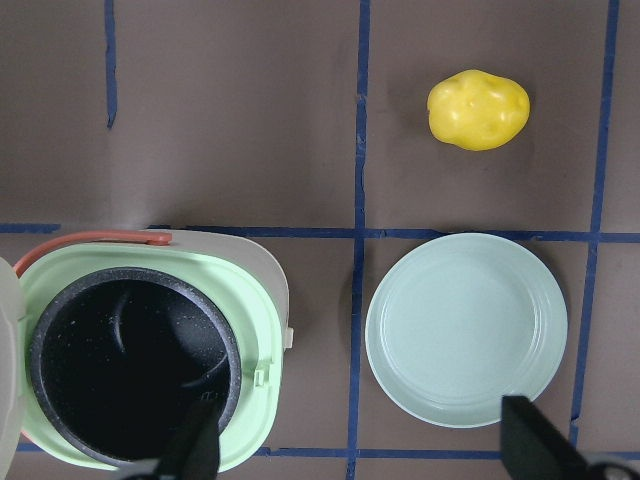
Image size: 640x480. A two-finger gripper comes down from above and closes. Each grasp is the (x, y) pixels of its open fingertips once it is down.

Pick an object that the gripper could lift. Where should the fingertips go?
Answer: [[459, 160], [486, 66]]

